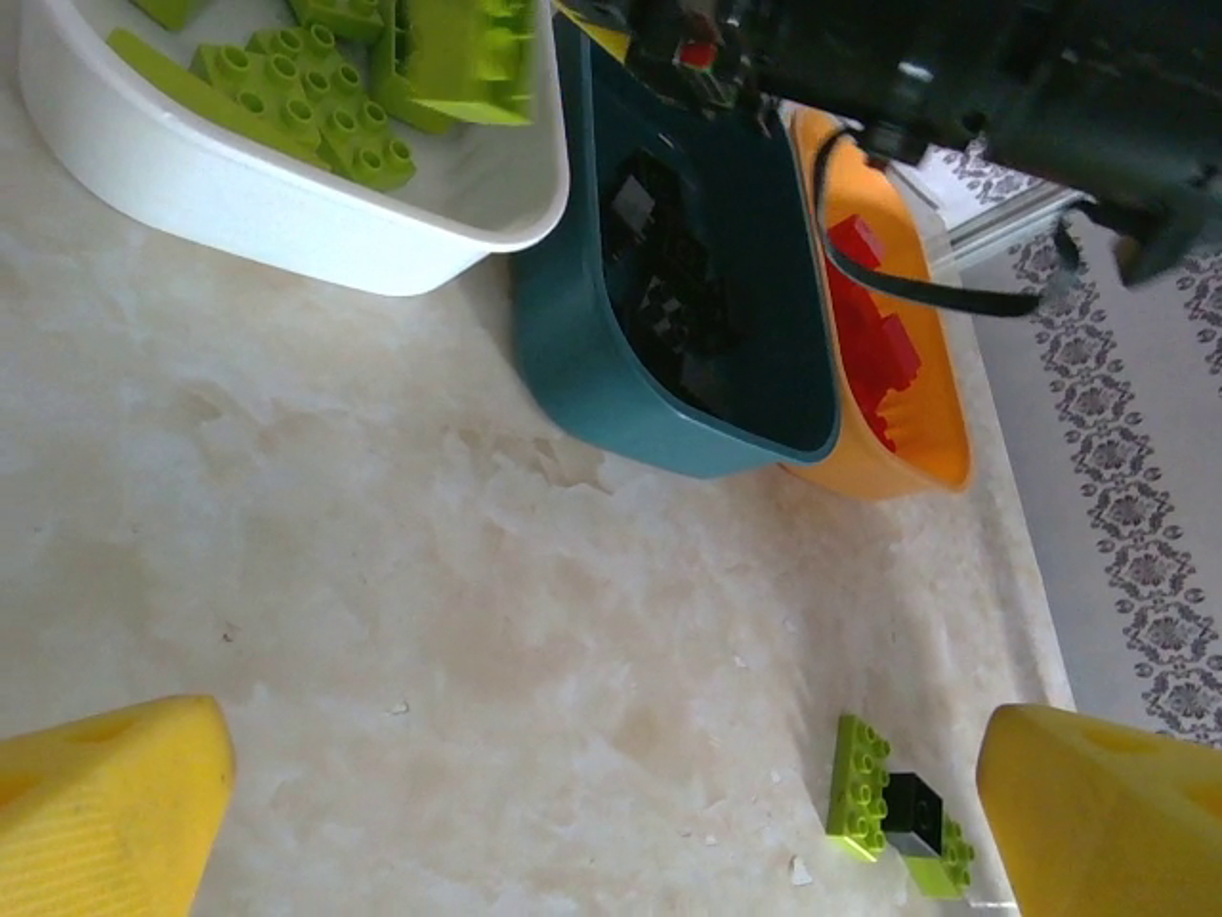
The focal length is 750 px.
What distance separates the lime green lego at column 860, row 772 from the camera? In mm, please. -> Roughly 381 millimeters from the viewpoint.
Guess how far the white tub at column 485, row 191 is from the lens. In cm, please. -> 29.5 centimeters from the camera.
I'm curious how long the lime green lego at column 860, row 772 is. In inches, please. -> I'd say 2.5 inches.
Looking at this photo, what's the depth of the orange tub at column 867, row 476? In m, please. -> 0.422 meters.
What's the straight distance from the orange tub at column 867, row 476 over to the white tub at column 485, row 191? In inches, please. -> Looks like 10.2 inches.
